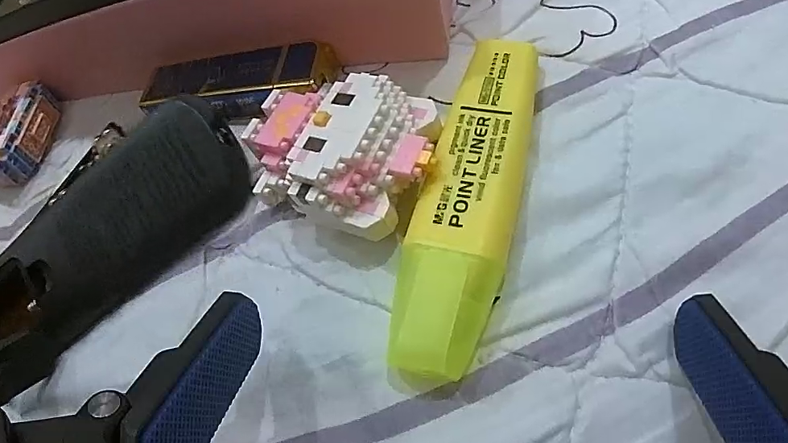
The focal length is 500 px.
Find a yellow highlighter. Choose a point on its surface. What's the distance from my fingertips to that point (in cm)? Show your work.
Where the fingertips would meet: at (468, 295), depth ~ 12.9 cm
Yellow highlighter: at (457, 240), depth ~ 11.8 cm
Ahead = object depth - fingertip depth = 11.8 - 12.9 = -1.1 cm
Right of the fingertips ~ -0.3 cm
Down from the fingertips ~ -1.7 cm
Straight-line distance = sqrt(ahead**2 + right**2 + down**2) = sqrt((-1.1)**2 + (-0.3)**2 + (-1.7)**2) = 2.0 cm
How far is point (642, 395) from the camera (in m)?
0.104
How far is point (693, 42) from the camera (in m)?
0.161
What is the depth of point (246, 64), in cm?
16.3
